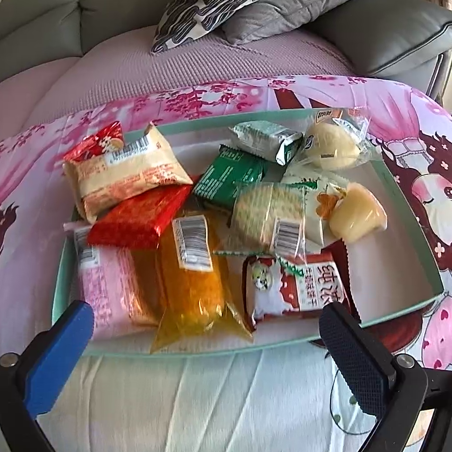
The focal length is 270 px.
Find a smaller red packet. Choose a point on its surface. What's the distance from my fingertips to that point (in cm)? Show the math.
Where the fingertips would meet: at (206, 298), depth ≈ 12.9 cm
Smaller red packet: at (136, 223), depth ≈ 17.9 cm
Ahead = object depth - fingertip depth = 17.9 - 12.9 = 5.0 cm
Right of the fingertips ≈ -4.6 cm
Down from the fingertips ≈ -3.6 cm
Total distance = √(ahead² + right² + down²) = √(5.0² + (-4.6)² + (-3.6)²) = 7.7 cm
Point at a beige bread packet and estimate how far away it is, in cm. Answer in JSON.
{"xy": [107, 179], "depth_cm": 20.3}
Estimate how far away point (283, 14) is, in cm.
41.4
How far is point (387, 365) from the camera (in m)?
0.059
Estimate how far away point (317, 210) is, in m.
0.204
